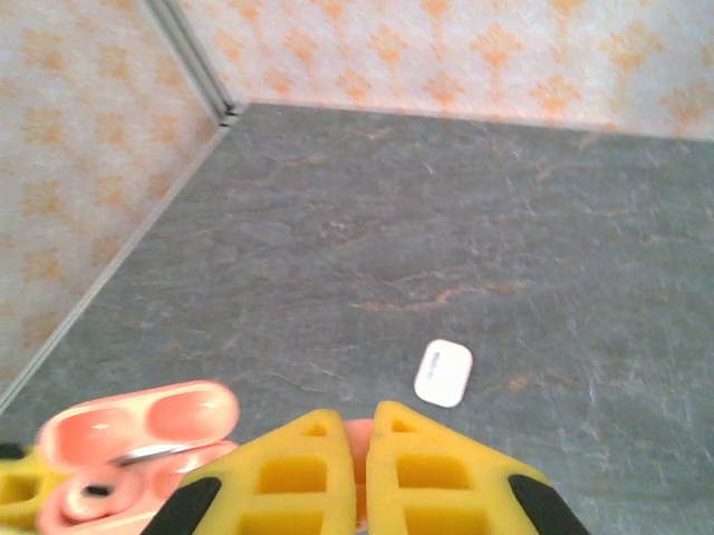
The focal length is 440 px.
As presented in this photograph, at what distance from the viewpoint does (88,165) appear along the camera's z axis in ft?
2.093

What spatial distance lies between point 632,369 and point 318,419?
38.4 centimetres

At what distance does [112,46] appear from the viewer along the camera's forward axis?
0.630m

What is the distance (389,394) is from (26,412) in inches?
17.27

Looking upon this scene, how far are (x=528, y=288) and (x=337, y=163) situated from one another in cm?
31.9

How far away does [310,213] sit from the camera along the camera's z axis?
577 mm

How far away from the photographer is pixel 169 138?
747mm

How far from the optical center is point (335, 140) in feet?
2.135

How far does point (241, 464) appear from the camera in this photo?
6.7 centimetres

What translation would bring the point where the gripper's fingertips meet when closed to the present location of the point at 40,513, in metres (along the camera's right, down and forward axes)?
(-0.101, 0.043, 0.043)

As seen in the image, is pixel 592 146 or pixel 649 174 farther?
pixel 592 146

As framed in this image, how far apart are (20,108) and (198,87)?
0.943ft

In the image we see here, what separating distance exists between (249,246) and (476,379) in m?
0.332

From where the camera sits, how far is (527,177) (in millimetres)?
521

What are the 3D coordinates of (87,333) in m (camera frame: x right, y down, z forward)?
(-0.353, 0.090, 0.558)

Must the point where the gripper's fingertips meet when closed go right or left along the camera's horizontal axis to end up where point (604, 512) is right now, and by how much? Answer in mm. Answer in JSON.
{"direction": "right", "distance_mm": 181}

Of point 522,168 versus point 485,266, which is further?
point 522,168

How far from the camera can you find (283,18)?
0.615 m

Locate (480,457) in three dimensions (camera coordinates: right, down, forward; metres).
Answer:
(0.019, 0.031, 0.068)

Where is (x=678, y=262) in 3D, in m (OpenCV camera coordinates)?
(0.306, -0.001, 0.416)

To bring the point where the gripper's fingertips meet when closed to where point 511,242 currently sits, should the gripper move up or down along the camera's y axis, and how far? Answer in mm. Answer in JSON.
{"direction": "up", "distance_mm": 59}

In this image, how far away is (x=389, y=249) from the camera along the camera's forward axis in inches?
20.16

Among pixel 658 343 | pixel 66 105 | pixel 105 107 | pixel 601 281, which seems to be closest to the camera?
pixel 658 343

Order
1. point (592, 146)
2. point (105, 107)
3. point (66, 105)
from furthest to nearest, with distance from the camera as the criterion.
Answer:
1. point (105, 107)
2. point (66, 105)
3. point (592, 146)

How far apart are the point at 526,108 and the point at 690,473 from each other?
43.7cm

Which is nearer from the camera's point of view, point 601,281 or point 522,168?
point 601,281

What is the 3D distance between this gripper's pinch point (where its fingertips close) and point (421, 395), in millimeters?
315
